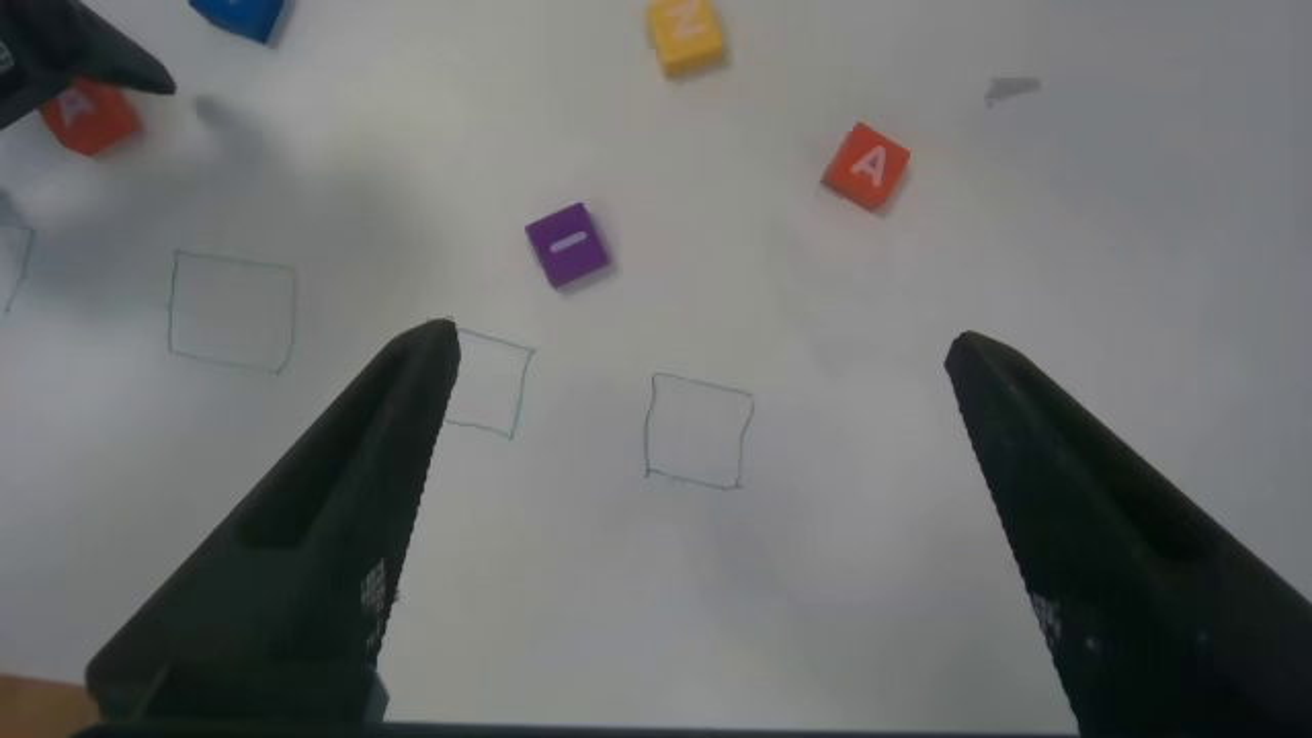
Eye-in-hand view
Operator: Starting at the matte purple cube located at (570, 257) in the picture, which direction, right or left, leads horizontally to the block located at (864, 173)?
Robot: Right.
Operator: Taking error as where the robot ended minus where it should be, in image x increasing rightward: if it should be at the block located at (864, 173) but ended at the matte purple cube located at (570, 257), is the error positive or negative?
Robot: Negative.
